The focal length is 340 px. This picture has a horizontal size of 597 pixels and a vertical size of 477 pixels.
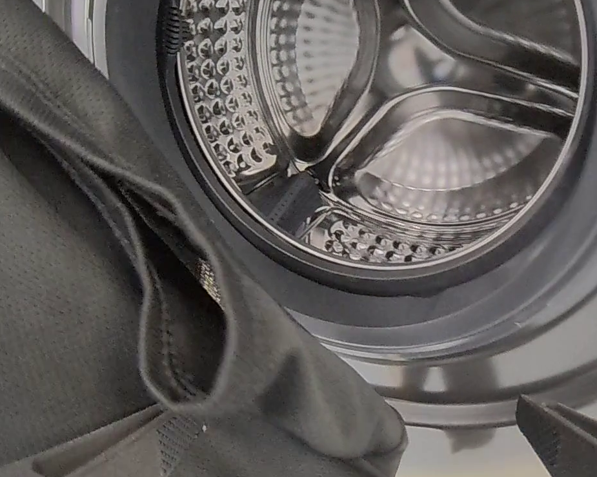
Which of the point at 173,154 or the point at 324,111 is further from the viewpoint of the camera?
the point at 324,111

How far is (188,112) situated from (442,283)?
26.0 centimetres

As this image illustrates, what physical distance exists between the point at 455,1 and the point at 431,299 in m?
0.322

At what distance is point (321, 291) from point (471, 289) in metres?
0.120

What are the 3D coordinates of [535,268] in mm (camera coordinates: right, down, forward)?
(101, 14, 122)

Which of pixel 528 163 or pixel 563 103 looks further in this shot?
pixel 528 163

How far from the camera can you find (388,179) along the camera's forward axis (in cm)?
46.0

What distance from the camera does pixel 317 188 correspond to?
1.688ft

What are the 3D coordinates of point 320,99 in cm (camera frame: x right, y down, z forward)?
(2.8, -19.9, 45.9)

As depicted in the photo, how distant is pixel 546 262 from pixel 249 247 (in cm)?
23.0

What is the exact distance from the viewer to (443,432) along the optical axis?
0.696 feet

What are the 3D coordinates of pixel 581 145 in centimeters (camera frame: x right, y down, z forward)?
(13.9, -4.7, 12.7)

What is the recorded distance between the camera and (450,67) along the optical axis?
1.087 feet

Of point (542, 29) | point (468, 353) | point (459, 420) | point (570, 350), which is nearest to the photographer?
point (570, 350)

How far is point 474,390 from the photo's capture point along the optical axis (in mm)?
182

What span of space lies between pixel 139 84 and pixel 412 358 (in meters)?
0.275

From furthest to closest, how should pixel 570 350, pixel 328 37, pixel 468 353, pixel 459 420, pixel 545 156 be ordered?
pixel 328 37, pixel 545 156, pixel 459 420, pixel 468 353, pixel 570 350

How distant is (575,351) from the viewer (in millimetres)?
130

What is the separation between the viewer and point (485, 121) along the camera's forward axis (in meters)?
0.347

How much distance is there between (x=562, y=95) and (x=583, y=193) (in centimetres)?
30.0

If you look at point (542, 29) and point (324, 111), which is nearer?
point (542, 29)

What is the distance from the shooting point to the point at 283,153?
0.526 metres

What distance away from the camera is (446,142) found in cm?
38.7
